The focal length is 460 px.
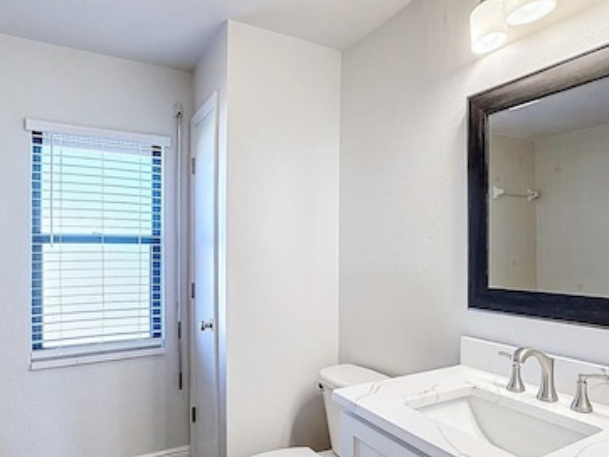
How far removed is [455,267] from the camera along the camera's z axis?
169cm

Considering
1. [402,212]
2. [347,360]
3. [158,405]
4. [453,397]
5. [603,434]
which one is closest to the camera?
[603,434]

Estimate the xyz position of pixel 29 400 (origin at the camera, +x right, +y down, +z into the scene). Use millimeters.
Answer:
(-1391, 899, 2519)

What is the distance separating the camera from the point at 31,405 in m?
2.52

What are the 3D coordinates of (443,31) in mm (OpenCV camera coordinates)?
(561, -779, 1800)

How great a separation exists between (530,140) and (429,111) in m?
0.50

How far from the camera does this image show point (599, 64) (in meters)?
1.21

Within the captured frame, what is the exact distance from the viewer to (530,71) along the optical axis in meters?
1.43

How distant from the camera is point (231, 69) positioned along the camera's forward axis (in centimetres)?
226

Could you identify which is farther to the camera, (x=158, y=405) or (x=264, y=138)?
(x=158, y=405)

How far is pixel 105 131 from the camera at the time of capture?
2721 mm

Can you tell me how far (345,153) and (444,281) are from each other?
3.23 ft

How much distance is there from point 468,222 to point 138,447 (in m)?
2.29

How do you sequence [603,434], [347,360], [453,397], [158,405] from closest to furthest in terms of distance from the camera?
[603,434] → [453,397] → [347,360] → [158,405]

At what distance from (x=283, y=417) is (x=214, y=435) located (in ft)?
1.18

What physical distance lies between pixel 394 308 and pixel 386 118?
2.88ft

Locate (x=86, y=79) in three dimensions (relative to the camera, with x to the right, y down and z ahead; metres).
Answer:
(-1.16, -0.80, 2.72)

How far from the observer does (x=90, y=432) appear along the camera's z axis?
2.62 meters

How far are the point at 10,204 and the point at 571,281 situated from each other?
2.61 meters

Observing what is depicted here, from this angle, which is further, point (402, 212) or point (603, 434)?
point (402, 212)

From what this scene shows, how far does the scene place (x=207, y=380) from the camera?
2.46 meters

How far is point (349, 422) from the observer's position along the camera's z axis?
1.33m
